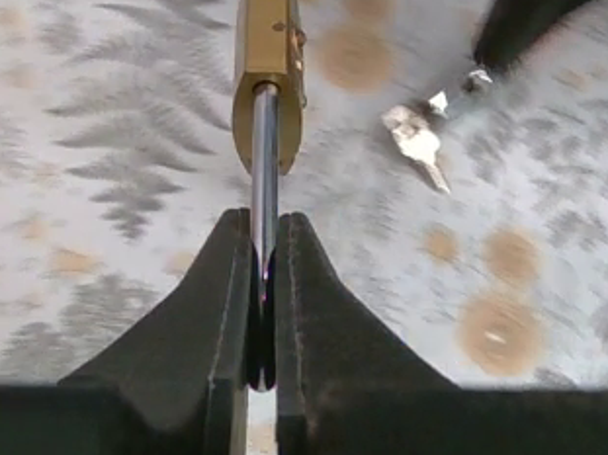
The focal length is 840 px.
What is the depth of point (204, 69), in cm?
47.7
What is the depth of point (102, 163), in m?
0.448
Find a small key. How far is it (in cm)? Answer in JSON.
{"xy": [405, 122], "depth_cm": 45.8}
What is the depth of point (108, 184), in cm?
44.3
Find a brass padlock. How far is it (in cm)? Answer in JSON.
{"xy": [266, 24], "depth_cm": 14.9}
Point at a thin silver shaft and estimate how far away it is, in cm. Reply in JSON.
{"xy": [266, 174], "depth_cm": 14.1}
